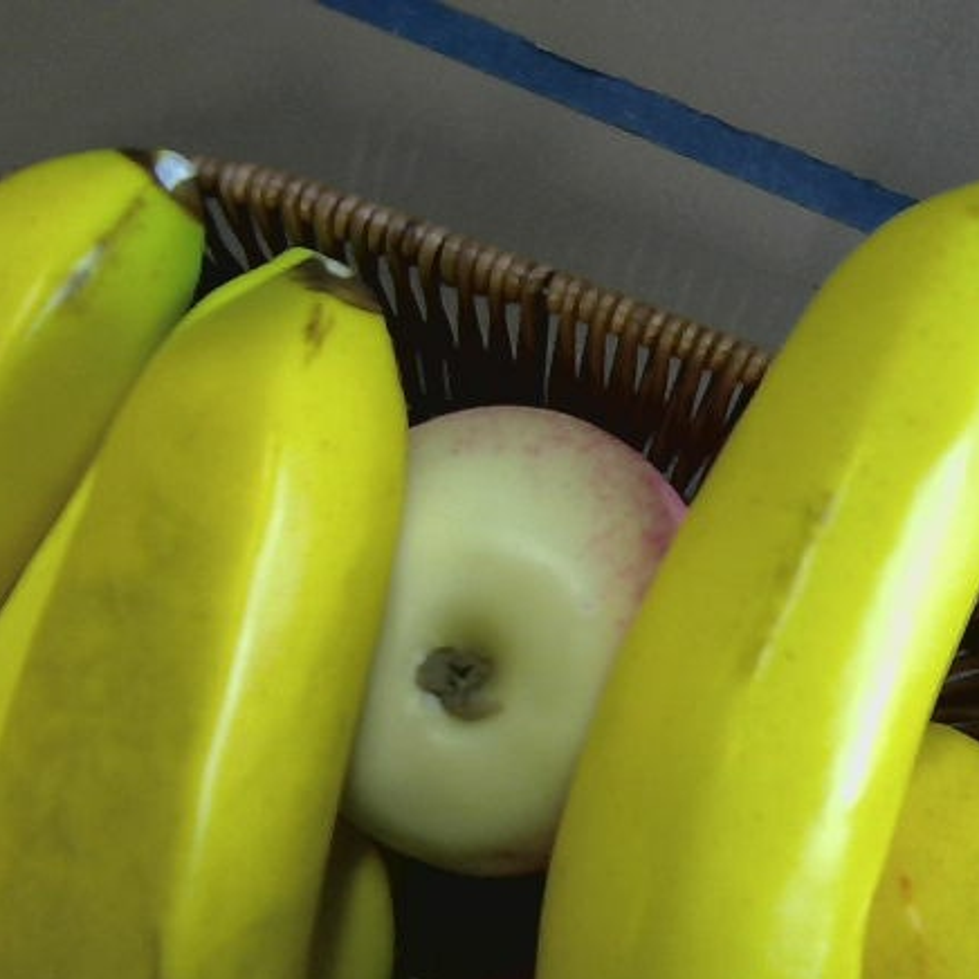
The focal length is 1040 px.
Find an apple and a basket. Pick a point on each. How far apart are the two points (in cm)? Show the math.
Apple: pixel (540, 522), depth ≈ 15.8 cm
Basket: pixel (495, 326), depth ≈ 19.2 cm
Gap in the image plane ≈ 3.9 cm
Depth gap = 19.2 - 15.8 = 3.4 cm
Total distance = √(gap in the image plane² + depth gap²) = √(3.9² + 3.4²) = 5.2 cm
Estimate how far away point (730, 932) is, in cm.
12.4
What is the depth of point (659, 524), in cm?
16.7
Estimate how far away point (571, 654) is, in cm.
15.5
